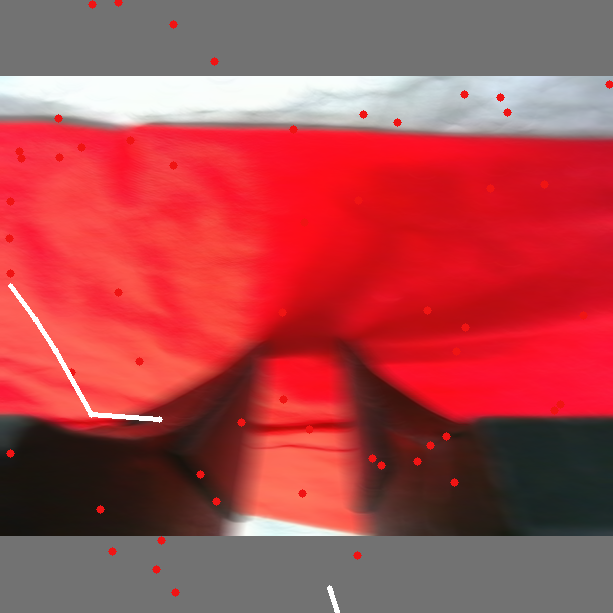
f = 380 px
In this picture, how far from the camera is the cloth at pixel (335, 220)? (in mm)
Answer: About 110 mm
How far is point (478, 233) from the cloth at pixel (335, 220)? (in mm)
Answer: About 41 mm
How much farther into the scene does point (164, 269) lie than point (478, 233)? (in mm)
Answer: About 23 mm
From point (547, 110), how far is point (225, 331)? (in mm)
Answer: About 121 mm
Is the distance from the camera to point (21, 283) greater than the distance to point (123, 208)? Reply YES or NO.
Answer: YES
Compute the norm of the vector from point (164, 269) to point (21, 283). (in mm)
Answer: About 62 mm
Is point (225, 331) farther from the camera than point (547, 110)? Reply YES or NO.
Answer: YES
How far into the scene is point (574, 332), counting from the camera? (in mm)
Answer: About 125 mm
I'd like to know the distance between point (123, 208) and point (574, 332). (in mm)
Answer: About 153 mm
